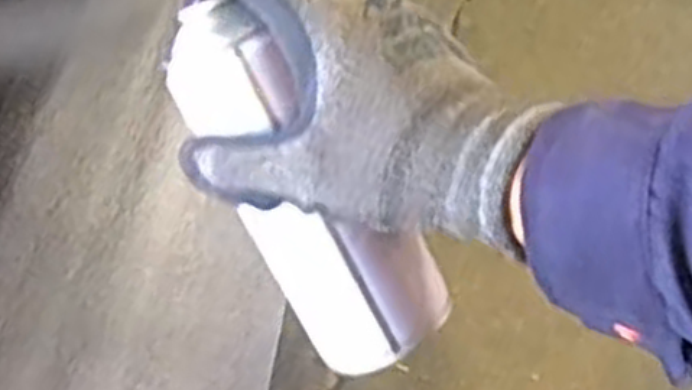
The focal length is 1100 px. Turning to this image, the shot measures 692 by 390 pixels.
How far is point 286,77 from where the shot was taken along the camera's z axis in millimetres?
428

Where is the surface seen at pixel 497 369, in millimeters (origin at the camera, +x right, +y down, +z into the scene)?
(93, 107, 673)

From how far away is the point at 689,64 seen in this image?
2.650 feet

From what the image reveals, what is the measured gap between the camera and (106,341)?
0.621 metres

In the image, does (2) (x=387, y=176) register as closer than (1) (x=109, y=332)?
Yes

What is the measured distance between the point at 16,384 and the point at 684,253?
382mm

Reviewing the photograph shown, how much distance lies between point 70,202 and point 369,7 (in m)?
0.323

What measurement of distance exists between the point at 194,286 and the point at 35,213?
0.354 ft

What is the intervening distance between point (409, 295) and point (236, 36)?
5.18 inches

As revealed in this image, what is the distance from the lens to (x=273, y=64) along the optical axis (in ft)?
1.402

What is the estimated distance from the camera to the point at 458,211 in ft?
1.317

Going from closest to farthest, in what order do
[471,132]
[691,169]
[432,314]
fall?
[691,169]
[471,132]
[432,314]

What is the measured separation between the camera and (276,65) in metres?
0.427

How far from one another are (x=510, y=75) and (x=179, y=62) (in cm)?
44.4

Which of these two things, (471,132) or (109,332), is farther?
(109,332)

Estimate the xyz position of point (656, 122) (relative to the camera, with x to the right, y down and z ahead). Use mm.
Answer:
(102, -24, 363)

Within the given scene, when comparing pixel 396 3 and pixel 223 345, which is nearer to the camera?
pixel 396 3

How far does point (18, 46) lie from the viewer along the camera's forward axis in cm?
56.2

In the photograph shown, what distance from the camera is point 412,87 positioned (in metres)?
0.406

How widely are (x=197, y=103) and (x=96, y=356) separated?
221 millimetres

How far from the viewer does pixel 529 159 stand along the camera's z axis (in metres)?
0.385

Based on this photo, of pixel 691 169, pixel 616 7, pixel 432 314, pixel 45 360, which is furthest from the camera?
pixel 616 7

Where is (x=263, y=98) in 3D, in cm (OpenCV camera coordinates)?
(-3.2, -3.8, 43.3)
